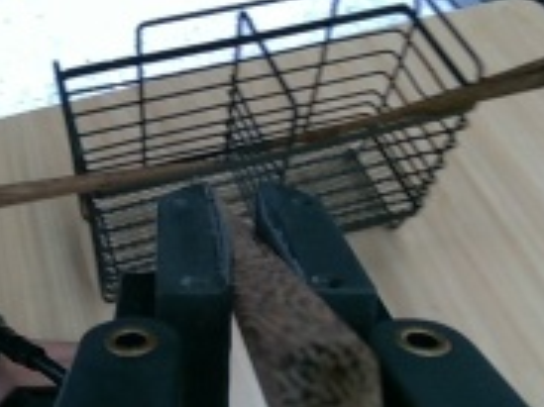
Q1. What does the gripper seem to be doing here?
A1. It seems to be moving a brown wooden piece into or out of a wire basket.

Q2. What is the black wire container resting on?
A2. A light wood-grain surface

Q3. Compared with the brown speckled wooden utensil at x=298, y=349, is the surface at x=527, y=346 farther from the camera?
A3. yep

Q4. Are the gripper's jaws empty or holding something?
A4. Holding something

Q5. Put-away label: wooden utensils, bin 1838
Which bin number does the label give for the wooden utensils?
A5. The label gives bin 1838.

